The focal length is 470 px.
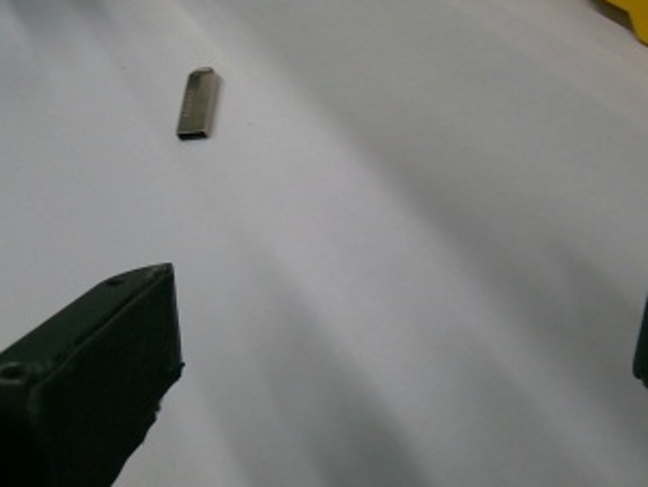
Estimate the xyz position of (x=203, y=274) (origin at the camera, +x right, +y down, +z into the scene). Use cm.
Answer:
(-4.0, 1.1, 16.1)

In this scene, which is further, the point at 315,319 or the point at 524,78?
the point at 524,78

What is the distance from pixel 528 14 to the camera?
199 mm

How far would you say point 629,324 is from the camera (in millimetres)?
127

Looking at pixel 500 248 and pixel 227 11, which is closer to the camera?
pixel 500 248

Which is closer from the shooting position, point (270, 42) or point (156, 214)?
point (156, 214)

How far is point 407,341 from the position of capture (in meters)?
0.137

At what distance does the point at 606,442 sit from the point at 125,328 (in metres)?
0.117

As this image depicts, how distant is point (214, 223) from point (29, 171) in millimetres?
90

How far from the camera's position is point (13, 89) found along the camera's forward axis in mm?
231

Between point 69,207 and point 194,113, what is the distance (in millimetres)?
60

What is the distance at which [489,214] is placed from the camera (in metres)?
0.153

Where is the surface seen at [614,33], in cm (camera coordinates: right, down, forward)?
(12.1, -8.8, 18.5)

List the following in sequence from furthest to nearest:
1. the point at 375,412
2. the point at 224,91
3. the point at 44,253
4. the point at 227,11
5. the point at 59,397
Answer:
the point at 227,11
the point at 224,91
the point at 44,253
the point at 375,412
the point at 59,397

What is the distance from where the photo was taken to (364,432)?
0.415 feet

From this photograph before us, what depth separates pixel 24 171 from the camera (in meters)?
0.201

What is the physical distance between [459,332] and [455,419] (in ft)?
0.080

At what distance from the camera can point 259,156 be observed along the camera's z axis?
0.184 meters

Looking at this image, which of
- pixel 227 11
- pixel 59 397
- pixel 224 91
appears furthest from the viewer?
pixel 227 11

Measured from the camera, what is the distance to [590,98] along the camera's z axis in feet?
0.560

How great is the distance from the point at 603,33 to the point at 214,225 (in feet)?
0.578

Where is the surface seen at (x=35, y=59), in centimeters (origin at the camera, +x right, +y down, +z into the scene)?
(-14.2, -9.1, 24.1)

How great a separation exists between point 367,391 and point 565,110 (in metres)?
0.127
